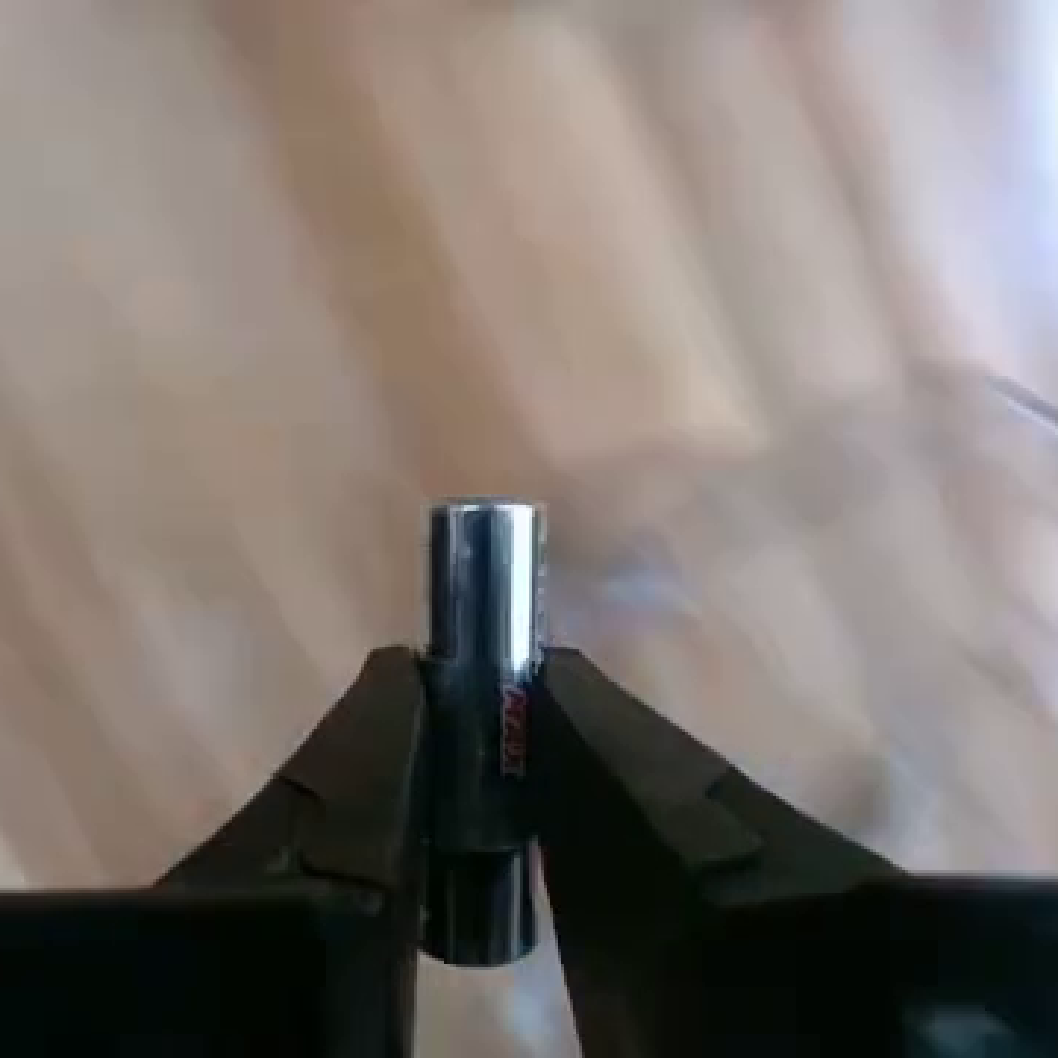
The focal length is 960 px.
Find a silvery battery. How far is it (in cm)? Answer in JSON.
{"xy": [486, 633], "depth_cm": 9.6}
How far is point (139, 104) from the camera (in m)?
0.221
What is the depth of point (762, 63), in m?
0.250
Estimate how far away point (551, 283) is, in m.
0.245
